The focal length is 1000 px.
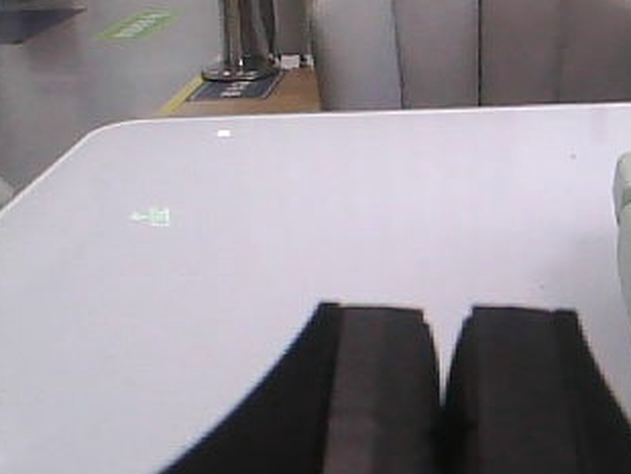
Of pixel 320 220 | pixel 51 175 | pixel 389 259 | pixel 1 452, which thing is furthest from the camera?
pixel 51 175

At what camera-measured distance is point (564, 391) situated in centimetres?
9.5

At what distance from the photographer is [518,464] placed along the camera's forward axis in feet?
0.276

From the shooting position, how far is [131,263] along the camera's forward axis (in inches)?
26.29

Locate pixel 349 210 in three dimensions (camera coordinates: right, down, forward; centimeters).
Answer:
(2.4, -1.9, 71.8)

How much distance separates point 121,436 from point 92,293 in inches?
6.25

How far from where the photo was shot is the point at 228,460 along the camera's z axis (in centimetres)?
8.4

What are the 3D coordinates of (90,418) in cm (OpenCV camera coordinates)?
(-10.5, 8.5, 50.9)

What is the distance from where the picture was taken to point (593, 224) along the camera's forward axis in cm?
65.8

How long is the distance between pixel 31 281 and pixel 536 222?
12.79 inches

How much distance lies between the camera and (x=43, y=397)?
1.743 feet

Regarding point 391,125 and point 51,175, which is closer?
point 51,175

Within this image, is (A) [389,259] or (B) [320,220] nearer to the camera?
(A) [389,259]

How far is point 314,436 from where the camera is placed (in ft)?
0.291

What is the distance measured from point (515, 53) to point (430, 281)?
940mm

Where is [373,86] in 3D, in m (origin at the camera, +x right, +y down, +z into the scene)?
(0.081, -0.213, 1.413)

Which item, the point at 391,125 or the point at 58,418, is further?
the point at 391,125

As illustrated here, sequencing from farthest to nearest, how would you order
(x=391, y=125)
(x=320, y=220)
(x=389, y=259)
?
(x=391, y=125) > (x=320, y=220) > (x=389, y=259)

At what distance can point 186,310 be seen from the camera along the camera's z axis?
602 mm

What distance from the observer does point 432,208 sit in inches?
27.91

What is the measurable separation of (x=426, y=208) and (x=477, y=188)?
2.07 inches

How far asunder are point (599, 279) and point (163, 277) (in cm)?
26.7
